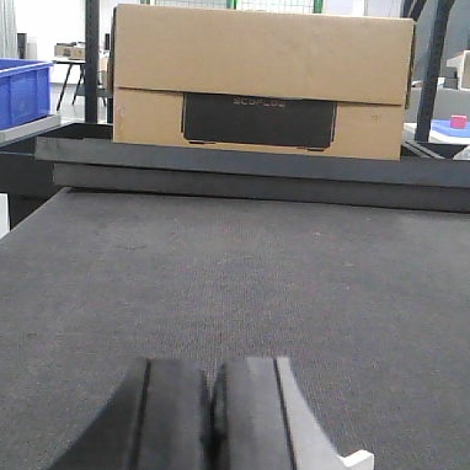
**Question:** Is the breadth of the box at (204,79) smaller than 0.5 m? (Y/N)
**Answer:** Y.

